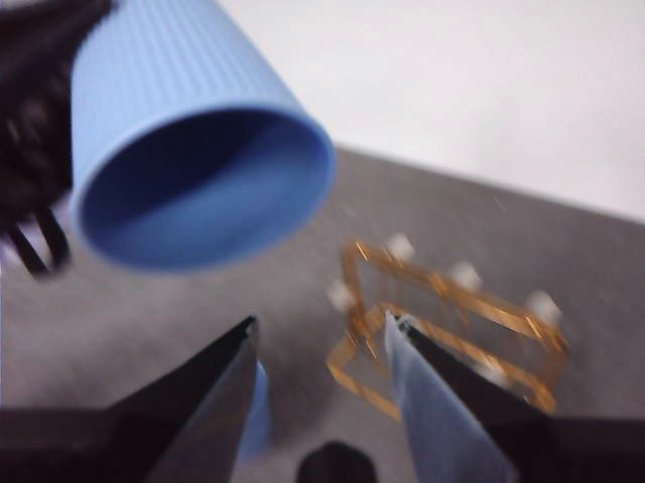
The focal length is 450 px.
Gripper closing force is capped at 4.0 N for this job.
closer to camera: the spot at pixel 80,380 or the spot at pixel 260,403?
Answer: spot at pixel 260,403
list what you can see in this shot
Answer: A ribbed cup, a wire rack with white tips, gripper fingers, a dark mechanism at upper left, a partly hidden blue object, a grey surface and a white background.
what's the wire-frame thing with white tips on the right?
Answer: It's a rack, with a gold-coloured wire frame.
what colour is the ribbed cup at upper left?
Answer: The ribbed cup is light blue.
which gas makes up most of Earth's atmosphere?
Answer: Nitrogen
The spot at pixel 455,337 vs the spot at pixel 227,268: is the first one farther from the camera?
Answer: no
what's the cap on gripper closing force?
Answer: 4.0 N
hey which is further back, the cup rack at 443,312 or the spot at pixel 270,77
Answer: cup rack at 443,312
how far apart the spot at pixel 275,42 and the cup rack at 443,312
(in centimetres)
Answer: 67.9
